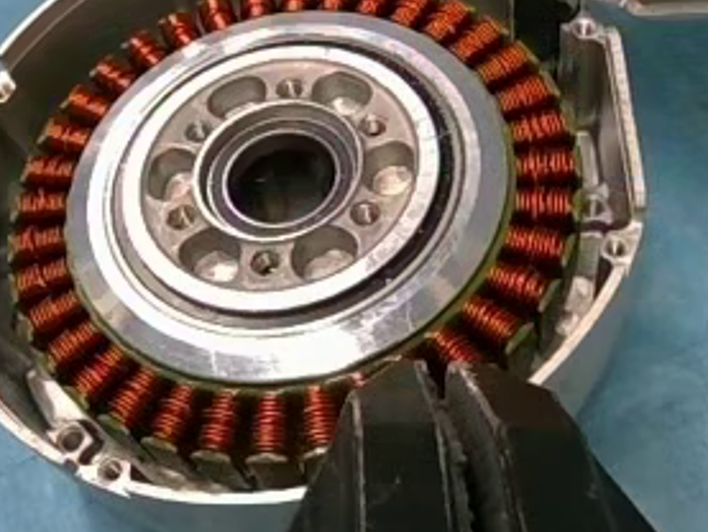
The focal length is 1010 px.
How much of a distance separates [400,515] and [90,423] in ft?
0.239

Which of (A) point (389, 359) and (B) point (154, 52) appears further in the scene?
(B) point (154, 52)

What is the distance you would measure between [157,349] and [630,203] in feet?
0.197

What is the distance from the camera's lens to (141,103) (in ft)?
0.479

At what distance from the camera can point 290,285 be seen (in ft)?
0.417

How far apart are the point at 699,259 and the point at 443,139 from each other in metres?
0.047

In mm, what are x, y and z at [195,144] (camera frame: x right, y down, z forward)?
(-22, -17, 140)

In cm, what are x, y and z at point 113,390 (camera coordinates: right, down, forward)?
(-3.0, 1.6, 12.6)

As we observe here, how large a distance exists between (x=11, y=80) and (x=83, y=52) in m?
0.013

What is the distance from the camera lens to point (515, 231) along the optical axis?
0.421 ft

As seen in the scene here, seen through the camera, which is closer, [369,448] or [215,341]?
[369,448]

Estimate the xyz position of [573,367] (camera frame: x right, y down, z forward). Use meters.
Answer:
(0.025, 0.012, 0.116)

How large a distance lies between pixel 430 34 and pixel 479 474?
3.34 inches

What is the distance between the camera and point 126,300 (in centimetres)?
12.9

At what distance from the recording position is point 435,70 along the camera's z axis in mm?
140

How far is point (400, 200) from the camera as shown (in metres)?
0.130

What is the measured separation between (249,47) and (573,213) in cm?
5.3

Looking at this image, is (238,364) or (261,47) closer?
(238,364)

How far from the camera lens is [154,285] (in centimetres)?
13.0

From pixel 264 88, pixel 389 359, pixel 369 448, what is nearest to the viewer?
pixel 369 448

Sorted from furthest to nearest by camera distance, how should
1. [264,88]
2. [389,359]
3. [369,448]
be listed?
[264,88] → [389,359] → [369,448]

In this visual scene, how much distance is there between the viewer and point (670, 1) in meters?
0.130

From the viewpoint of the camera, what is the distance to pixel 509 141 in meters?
0.135
